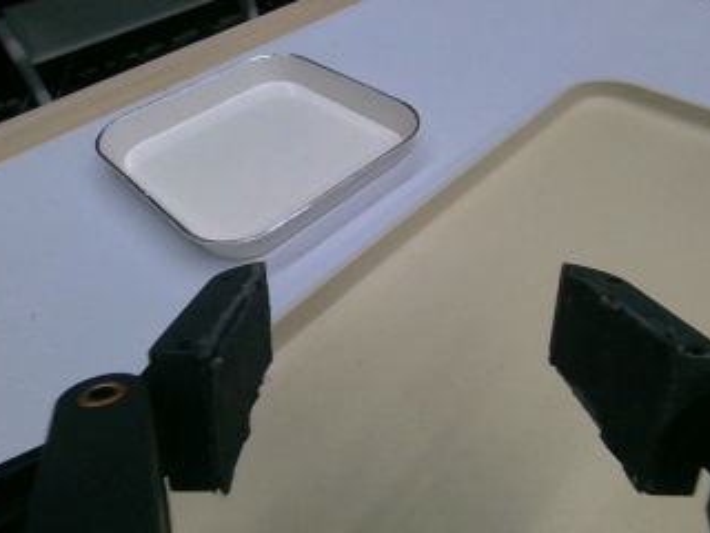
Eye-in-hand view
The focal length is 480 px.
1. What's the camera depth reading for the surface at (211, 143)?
0.309 meters
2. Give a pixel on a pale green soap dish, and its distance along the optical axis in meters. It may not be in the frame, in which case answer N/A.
N/A
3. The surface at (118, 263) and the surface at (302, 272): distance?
0.095 meters
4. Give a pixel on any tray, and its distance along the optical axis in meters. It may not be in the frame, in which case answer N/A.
(591, 223), 0.239 meters
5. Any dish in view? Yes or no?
yes
